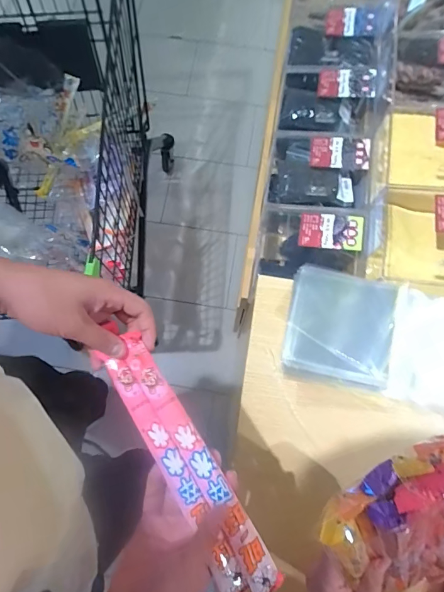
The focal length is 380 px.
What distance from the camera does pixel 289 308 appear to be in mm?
630

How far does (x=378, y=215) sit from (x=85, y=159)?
676 millimetres

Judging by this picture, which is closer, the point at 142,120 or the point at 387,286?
the point at 387,286

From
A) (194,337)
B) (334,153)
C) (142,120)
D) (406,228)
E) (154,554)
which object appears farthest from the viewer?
(194,337)

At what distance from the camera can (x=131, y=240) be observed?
0.931m

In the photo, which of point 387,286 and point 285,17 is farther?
point 285,17

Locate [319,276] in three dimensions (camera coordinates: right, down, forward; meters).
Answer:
(0.163, -0.032, 0.646)

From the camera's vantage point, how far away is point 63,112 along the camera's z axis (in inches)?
39.95

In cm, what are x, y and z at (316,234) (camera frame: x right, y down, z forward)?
(18.0, -11.7, 73.1)

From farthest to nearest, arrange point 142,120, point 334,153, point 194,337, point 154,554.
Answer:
point 194,337 > point 142,120 > point 334,153 > point 154,554

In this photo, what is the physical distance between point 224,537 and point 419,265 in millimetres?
569

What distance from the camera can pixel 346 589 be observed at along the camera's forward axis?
1.244 feet

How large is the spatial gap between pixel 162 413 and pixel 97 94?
3.004 ft

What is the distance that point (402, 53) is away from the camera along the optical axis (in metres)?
0.768

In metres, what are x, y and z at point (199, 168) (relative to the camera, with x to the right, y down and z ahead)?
(-0.089, -0.510, 1.541)

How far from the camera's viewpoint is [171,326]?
139.0cm

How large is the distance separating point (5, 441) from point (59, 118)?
93.8cm

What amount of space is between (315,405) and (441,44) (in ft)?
2.282

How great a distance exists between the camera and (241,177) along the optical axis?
154.3 centimetres

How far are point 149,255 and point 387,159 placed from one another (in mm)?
935

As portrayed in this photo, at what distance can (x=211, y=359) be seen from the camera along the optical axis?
137.5 cm

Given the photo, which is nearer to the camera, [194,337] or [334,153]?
[334,153]

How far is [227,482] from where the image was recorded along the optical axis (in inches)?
14.63
